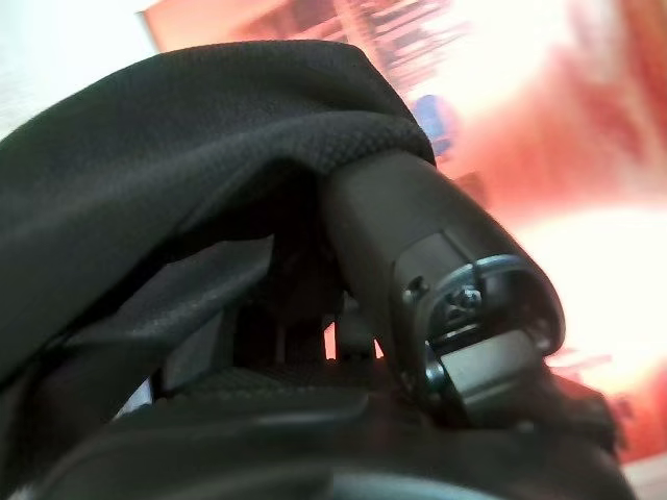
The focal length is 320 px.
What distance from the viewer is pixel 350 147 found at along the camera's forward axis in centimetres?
7.3

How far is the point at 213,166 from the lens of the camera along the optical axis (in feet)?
0.237

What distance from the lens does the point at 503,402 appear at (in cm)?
4.6

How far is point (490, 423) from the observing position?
0.151ft

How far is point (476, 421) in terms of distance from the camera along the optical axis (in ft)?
0.151

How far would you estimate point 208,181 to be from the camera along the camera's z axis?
72 mm

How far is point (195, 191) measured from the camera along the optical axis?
72 mm

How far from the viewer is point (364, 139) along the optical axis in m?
0.073

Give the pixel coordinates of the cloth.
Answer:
[157,136]
